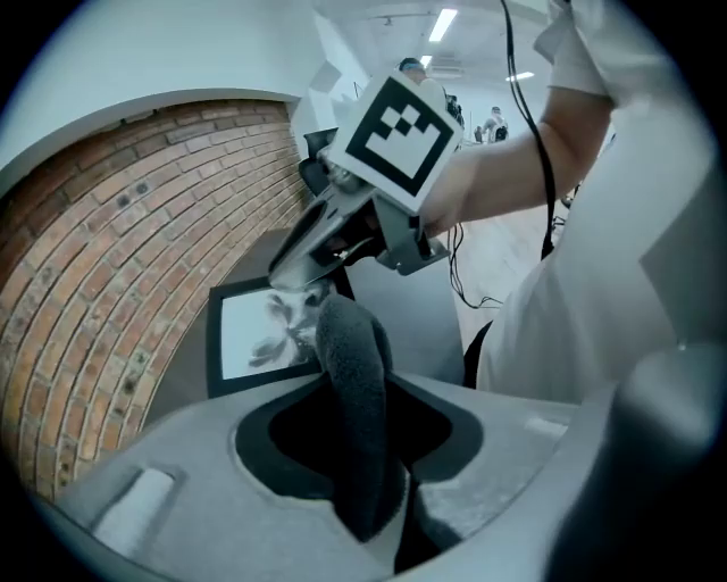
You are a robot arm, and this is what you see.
### What's the z-distance of the dark grey cloth at 354,388 from the camera? (in inches)
Its depth is about 3 in.

### Tell me the distance from the viewpoint to the spot at pixel 316,181. (in inches)
Looks like 34 in.

### Who's closer to the camera, the spot at pixel 359,407 or the spot at pixel 341,190?
Looks like the spot at pixel 359,407.

### So how far away from us is the spot at pixel 466,276 in this picture? (in inches)
53 in.

### What depth would a depth sensor at the camera report for the spot at pixel 317,213? (in inches)
It's about 6 in away.

### How far away does the spot at pixel 431,148 sit from the point where this was shot? (in inches)
It's roughly 3 in from the lens.

